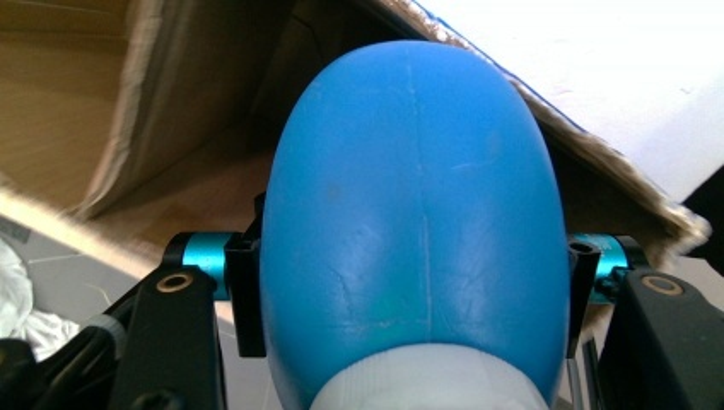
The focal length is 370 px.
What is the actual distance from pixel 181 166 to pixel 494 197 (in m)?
0.132

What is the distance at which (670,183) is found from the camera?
0.855ft

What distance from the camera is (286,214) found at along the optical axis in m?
0.074

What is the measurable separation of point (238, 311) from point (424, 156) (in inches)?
2.17

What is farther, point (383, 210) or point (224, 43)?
point (224, 43)

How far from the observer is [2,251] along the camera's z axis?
0.706 metres

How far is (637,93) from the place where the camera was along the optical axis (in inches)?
9.33

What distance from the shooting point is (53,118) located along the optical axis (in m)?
0.141

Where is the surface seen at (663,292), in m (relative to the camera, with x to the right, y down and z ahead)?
(0.056, 0.016, 0.069)

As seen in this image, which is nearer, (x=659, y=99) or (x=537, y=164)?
(x=537, y=164)

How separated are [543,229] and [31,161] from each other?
5.89 inches

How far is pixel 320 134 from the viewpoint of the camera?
0.252 ft

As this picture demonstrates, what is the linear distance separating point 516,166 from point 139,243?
0.348 ft

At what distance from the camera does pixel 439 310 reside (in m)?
0.064

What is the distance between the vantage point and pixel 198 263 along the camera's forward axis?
3.30 inches

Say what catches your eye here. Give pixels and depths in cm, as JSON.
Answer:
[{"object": "bottle", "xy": [410, 212], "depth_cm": 6.8}, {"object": "box", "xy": [103, 110], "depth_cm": 16.3}]

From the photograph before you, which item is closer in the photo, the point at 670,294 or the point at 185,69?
the point at 670,294

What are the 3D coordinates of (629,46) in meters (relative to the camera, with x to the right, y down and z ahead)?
(0.164, -0.097, 0.226)
